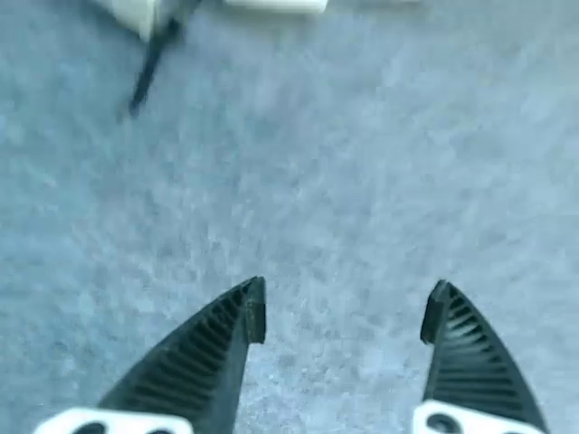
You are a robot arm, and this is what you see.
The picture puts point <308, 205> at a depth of 8.2 inches.
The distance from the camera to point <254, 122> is 8.1 inches.
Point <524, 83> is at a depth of 9.0 inches.
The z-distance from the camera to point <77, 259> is 7.6 inches.
